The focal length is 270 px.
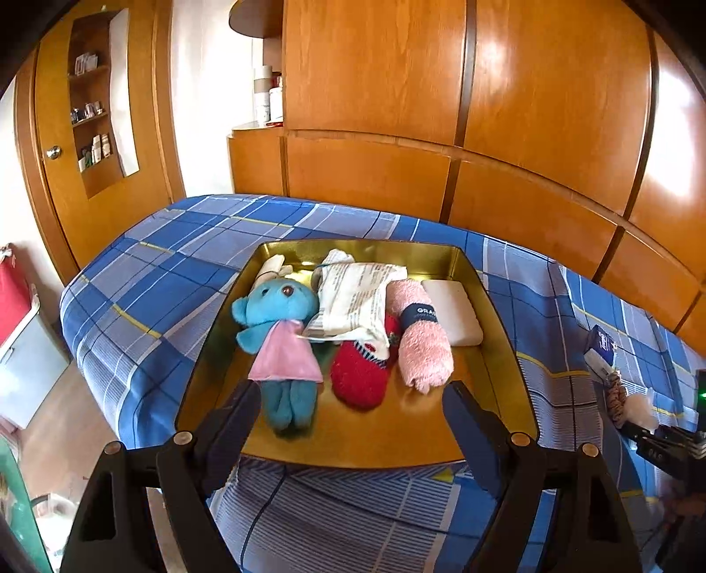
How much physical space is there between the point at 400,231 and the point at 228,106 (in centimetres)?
120.9

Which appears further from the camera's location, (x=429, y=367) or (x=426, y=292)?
(x=426, y=292)

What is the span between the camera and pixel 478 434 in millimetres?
76

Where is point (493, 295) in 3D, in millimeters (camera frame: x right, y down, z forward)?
(196, -17, 338)

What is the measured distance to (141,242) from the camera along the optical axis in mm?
450

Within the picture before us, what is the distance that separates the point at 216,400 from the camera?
0.216m

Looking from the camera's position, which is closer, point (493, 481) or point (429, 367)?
point (493, 481)

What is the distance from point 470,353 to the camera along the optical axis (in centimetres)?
26.5

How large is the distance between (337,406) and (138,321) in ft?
0.949

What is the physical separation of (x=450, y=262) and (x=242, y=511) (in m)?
0.363

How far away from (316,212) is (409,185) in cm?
19.2

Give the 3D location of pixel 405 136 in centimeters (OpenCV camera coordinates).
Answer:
(10.0, -31.7, 42.3)

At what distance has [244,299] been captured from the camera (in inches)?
9.91

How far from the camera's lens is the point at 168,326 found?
0.280 metres

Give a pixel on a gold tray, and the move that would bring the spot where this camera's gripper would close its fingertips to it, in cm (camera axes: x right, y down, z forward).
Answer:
(499, 353), offset (14.1, 0.8, 9.7)

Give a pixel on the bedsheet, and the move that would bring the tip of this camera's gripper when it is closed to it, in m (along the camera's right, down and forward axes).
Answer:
[155, 273], offset (-0.326, -0.091, 0.233)

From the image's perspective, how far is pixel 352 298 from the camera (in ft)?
0.767

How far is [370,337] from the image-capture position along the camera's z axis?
22.0 centimetres

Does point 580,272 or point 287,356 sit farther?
point 580,272
